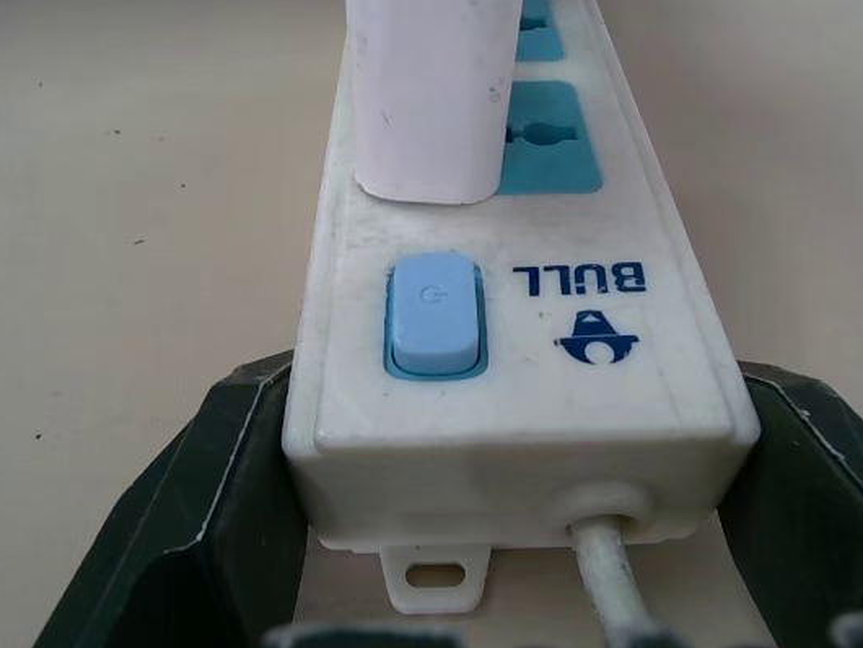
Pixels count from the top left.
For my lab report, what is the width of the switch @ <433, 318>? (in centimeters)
1.2 centimeters
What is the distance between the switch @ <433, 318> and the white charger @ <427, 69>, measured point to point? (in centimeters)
3.1 centimeters
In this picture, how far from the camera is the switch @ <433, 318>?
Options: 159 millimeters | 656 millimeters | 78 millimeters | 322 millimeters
78 millimeters
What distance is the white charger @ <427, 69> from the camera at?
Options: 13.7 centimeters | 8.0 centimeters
8.0 centimeters
